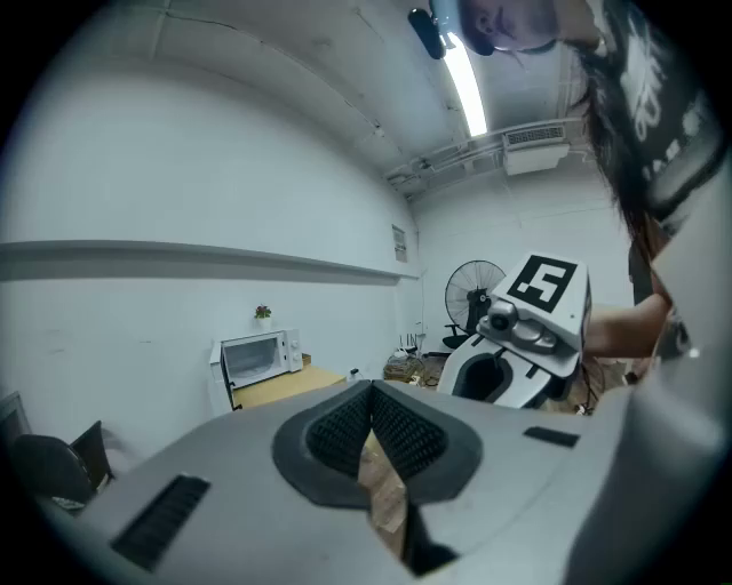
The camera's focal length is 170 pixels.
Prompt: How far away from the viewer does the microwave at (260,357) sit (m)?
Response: ~0.99 metres

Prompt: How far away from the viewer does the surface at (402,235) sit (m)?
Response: ~2.74 metres

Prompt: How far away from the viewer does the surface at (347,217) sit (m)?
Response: ~1.70 metres

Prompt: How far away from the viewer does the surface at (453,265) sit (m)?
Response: ~2.78 metres

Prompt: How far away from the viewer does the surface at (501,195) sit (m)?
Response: ~2.26 metres

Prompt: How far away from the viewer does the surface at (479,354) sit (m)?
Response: ~0.14 metres

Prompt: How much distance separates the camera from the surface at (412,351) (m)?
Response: ~2.22 metres

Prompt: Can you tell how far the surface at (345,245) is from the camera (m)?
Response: ~1.64 metres

